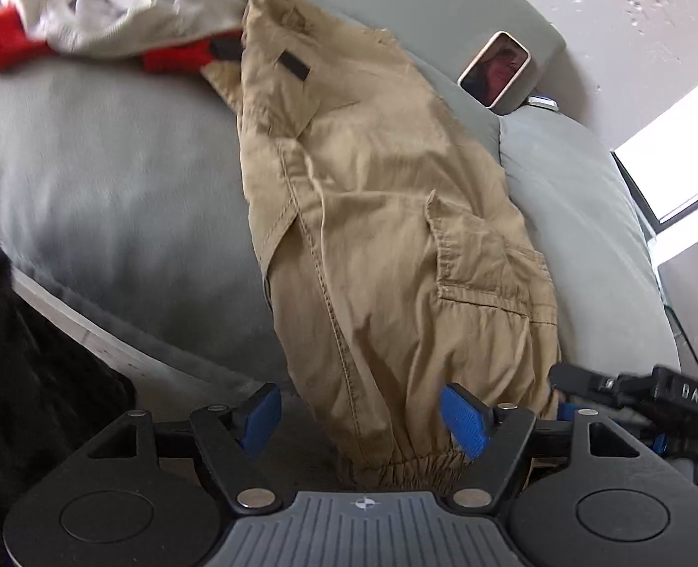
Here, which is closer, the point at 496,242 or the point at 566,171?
the point at 496,242

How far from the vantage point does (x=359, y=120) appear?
0.763ft

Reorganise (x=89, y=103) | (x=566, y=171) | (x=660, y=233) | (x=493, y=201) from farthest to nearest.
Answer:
(x=660, y=233) → (x=566, y=171) → (x=493, y=201) → (x=89, y=103)

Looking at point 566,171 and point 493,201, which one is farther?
point 566,171

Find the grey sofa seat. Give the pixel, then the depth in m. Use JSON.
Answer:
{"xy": [104, 191], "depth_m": 0.143}

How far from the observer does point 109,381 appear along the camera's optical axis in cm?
28.6

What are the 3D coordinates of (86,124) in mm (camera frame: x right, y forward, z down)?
(-136, 142, -83)

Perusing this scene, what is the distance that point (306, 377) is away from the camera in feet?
0.530

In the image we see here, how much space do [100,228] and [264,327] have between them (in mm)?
99

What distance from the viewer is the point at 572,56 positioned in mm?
611

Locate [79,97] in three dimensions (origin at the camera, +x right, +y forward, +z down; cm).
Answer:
(-14.8, 14.3, -10.3)

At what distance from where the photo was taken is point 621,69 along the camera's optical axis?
1.914 ft

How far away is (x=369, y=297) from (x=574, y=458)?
0.367 ft

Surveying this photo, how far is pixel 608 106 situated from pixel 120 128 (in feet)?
3.218

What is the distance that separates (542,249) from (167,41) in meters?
0.396

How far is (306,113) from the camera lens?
0.207 m

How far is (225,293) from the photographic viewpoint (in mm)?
175

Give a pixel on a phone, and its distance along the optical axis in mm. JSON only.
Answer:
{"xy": [496, 70], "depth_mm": 554}

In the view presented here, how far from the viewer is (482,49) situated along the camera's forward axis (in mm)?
543
